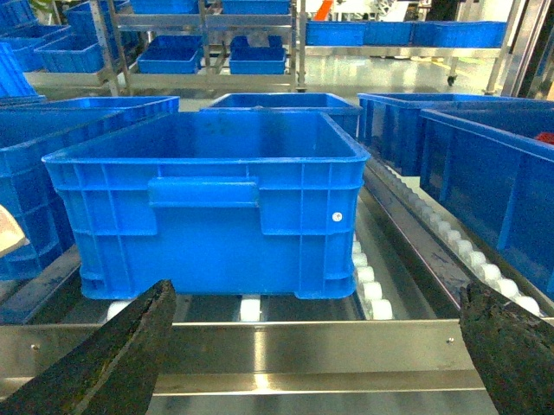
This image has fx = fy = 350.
Prompt: How far is the surface at column 245, row 225 to the surface at column 110, row 330? Answer in a sentence.
Response: The estimated distance from the surface at column 110, row 330 to the surface at column 245, row 225 is 27.7 centimetres.

Prompt: From the camera, how far is the surface at column 110, row 330? Answer in a sentence.
Response: The surface at column 110, row 330 sits 7.6 centimetres from the camera.

Prompt: Given the surface at column 486, row 338 and the surface at column 183, row 281, return the one closer to the camera. Answer in a sentence.
Response: Between the surface at column 486, row 338 and the surface at column 183, row 281, the lens is nearest to the surface at column 486, row 338.

